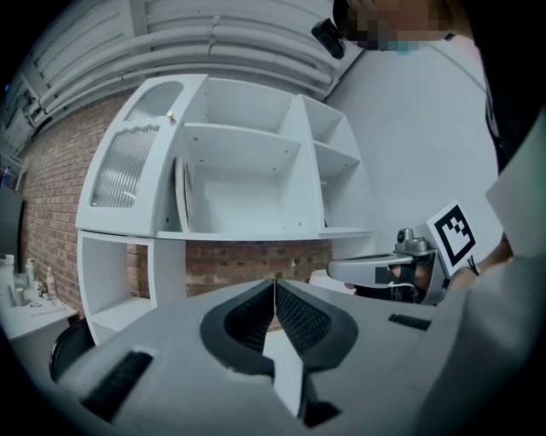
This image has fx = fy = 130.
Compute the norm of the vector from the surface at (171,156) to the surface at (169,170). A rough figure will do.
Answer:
40 mm
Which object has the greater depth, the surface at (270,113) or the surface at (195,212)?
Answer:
the surface at (270,113)
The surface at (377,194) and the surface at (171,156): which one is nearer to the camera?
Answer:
the surface at (171,156)
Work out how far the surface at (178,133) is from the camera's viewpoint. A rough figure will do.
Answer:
275 mm
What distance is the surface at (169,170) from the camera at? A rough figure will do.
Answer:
265 mm
